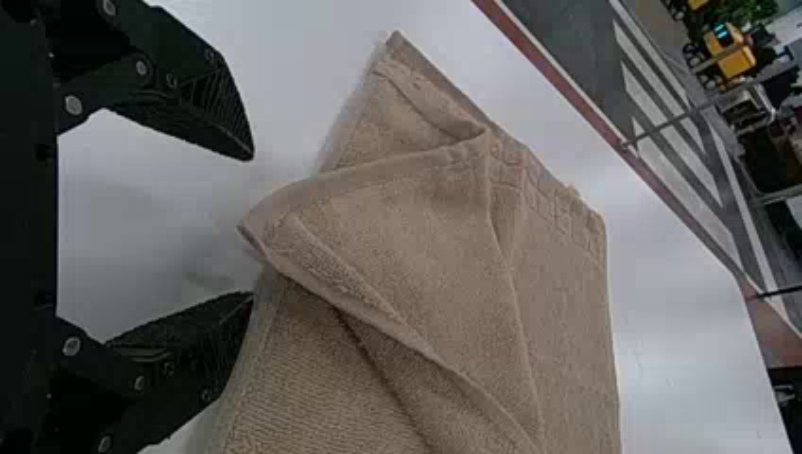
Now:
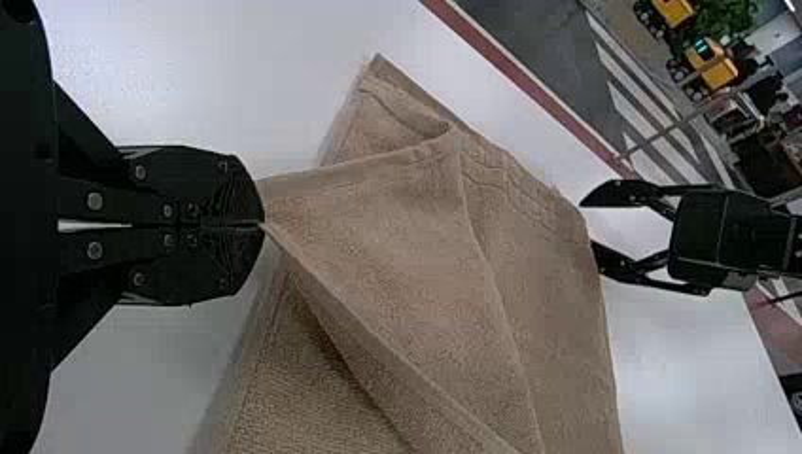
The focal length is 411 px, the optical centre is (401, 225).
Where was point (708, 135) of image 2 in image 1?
[717, 126]
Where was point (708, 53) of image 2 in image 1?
[727, 40]
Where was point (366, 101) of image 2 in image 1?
[380, 85]
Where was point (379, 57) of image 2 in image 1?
[397, 35]
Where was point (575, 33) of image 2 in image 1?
[593, 9]
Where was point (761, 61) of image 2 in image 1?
[779, 51]
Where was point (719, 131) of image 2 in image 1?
[728, 122]
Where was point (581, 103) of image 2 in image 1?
[593, 84]
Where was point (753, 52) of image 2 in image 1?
[773, 41]
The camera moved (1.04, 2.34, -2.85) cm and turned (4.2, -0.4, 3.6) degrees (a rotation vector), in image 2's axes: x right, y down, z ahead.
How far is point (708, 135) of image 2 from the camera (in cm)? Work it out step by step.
Same point in image 1: (717, 126)
Lens distortion: small
Corrected for the turn = (717, 126) rotated by (-4.2, 0.4, -3.6) degrees = (710, 138)
Shift in y = 138 − 135 = 3 px, too small to triangulate
Depth ≈ 661.6 cm
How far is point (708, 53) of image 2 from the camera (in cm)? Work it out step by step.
Same point in image 1: (727, 40)
Lens distortion: small
Corrected for the turn = (727, 40) rotated by (-4.2, 0.4, -3.6) degrees = (710, 55)
Shift in x = 710 − 708 = 2 px, too small to triangulate
Depth ≈ 670.6 cm
